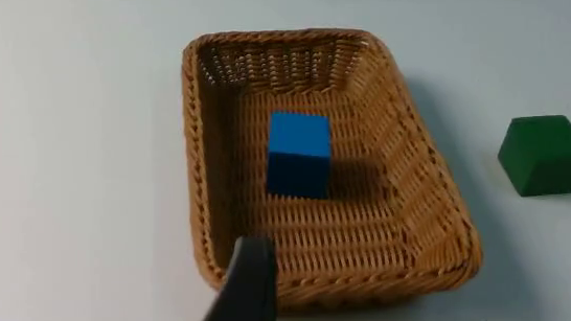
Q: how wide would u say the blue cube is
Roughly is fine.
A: 49 millimeters
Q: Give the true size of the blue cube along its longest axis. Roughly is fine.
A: 69 millimeters
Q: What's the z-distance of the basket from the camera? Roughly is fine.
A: 489 millimeters
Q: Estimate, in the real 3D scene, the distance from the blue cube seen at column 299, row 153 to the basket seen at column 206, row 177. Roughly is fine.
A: 77 millimeters
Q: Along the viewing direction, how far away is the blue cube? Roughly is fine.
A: 509 millimeters
